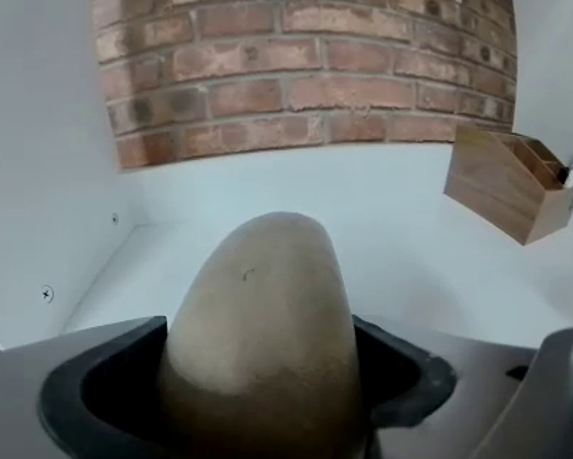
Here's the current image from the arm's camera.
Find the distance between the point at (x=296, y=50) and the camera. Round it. about 10 in
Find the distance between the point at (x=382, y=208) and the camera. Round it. about 12 in
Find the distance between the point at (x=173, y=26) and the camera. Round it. about 8 in
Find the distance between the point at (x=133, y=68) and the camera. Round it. about 8 in
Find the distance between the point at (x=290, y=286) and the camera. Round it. about 3 in
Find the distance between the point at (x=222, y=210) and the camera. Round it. about 11 in
